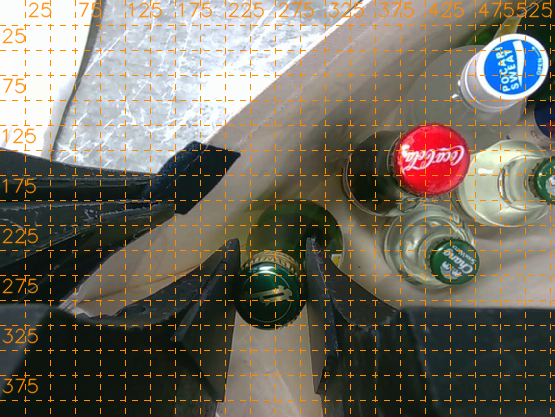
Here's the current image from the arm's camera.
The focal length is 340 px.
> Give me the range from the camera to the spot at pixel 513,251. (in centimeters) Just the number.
25.6
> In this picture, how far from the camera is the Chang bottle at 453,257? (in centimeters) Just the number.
19.5
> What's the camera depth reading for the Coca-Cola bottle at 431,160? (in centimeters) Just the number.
12.3
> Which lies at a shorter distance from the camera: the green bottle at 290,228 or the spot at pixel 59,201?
spot at pixel 59,201
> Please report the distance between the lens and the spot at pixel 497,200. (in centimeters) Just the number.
22.4
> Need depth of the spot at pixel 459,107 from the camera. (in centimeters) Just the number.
18.1
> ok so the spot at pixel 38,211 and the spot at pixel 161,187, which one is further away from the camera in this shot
spot at pixel 161,187
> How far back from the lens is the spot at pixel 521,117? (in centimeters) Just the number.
29.6
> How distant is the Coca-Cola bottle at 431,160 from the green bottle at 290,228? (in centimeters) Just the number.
9.1
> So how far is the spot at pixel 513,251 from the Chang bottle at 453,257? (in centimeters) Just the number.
9.8
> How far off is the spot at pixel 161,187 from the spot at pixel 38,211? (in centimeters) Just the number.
4.2
